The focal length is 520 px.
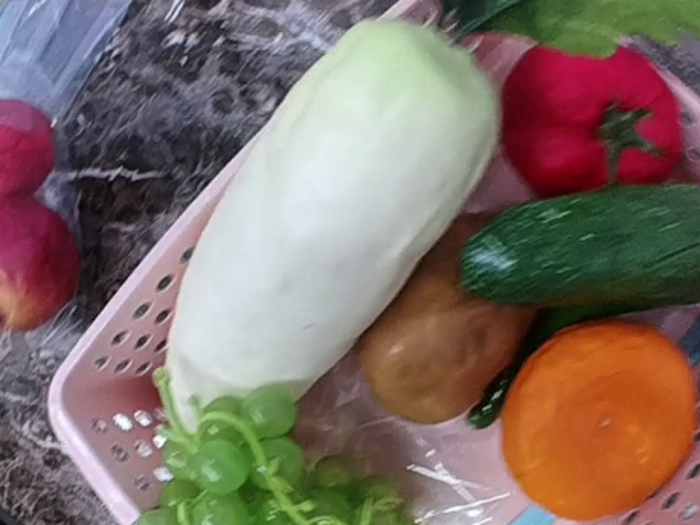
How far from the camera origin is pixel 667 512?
15.2 cm

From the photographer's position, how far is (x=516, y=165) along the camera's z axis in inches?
7.97

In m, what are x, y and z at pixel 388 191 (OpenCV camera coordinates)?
(0.010, -0.020, 0.143)

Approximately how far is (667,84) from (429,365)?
0.487ft

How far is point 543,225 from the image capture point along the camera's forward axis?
156 millimetres

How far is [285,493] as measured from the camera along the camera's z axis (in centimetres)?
15.7

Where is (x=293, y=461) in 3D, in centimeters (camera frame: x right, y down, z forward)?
(-1.9, 6.5, 16.3)

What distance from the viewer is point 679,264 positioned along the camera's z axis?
148 millimetres

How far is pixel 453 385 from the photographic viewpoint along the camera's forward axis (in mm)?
184

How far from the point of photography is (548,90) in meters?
0.18

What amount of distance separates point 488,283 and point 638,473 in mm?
94

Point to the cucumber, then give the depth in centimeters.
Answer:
(642, 244), 14.7 centimeters

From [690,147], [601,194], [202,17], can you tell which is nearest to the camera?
[601,194]

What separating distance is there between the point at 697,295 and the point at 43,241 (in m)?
0.29

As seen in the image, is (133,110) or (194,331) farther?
(133,110)

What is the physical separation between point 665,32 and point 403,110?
8.3cm

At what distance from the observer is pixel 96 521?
0.25 metres

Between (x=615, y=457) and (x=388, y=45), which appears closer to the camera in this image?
(x=388, y=45)
